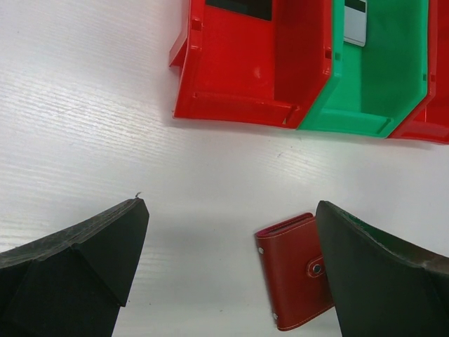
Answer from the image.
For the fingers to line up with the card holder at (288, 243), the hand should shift 5.3 centimetres to the right.
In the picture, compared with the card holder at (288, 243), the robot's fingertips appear higher.
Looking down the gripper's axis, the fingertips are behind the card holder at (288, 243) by 5.7 centimetres.
